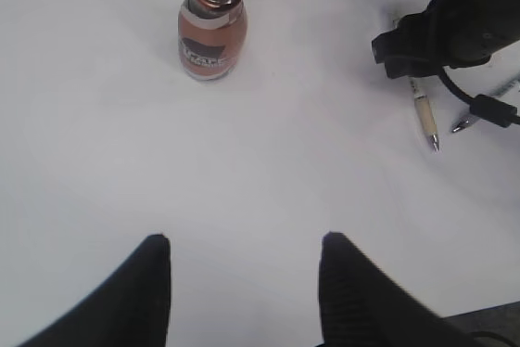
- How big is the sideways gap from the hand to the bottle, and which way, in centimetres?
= left: 2.1
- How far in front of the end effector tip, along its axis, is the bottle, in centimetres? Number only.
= 23.4
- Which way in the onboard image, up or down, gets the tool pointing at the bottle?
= up
